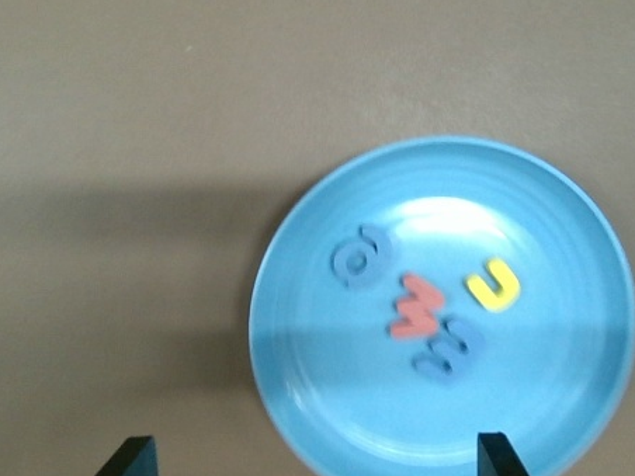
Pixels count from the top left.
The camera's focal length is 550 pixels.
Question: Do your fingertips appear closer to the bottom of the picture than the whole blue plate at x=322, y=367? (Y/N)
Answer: Y

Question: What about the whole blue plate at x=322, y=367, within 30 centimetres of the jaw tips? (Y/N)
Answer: Y

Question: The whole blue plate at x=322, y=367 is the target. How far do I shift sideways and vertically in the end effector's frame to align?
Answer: 0.5 centimetres left, then 2.2 centimetres down

